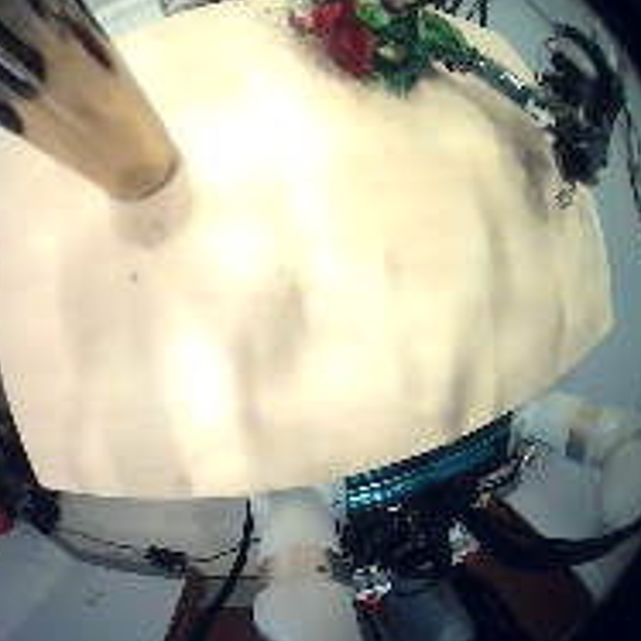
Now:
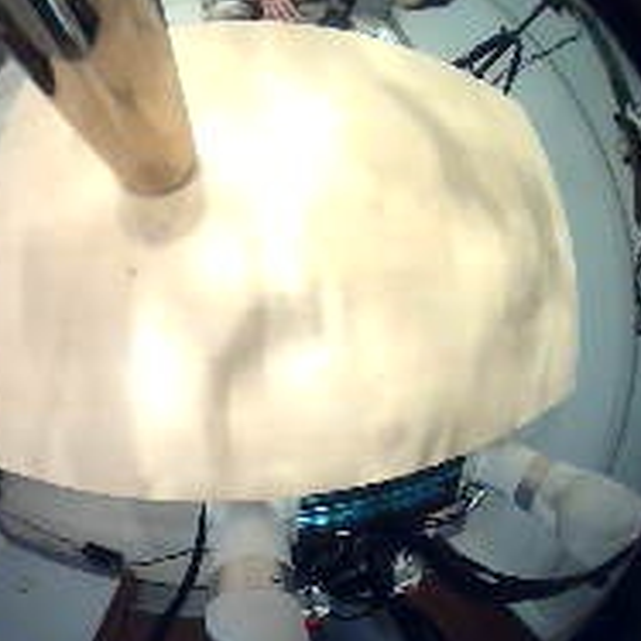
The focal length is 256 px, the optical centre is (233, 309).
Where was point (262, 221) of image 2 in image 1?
[255, 201]
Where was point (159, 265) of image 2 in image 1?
[160, 265]
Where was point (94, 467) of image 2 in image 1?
[133, 474]
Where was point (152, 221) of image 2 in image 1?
[145, 223]
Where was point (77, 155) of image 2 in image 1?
[63, 176]
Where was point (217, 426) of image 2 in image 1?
[246, 417]
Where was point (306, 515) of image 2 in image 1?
[355, 495]
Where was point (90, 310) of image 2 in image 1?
[104, 322]
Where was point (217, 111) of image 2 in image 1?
[190, 102]
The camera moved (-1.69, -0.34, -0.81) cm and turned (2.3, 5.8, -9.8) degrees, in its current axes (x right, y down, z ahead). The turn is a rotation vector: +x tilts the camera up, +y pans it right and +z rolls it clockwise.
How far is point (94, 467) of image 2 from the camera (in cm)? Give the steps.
In image 1: (133, 474)
Lens distortion: too large to triangulate
Depth ≈ 27.8 cm
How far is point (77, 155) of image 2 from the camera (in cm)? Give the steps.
In image 1: (63, 176)
Lens distortion: too large to triangulate
Depth ≈ 28.7 cm
